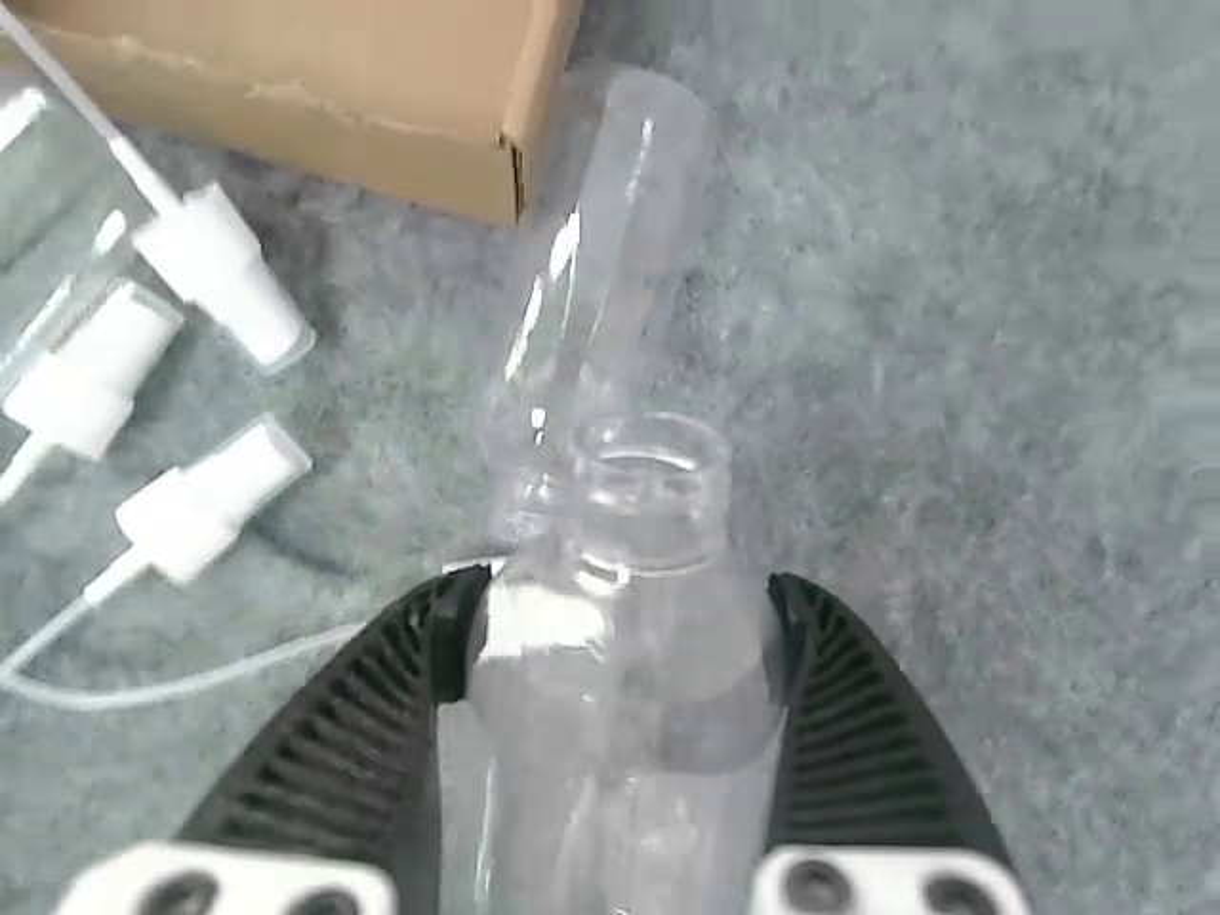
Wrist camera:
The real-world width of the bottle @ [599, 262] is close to 4.1 centimetres.
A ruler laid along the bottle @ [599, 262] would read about 13.5 centimetres.
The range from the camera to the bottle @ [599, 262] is 23.4 centimetres.
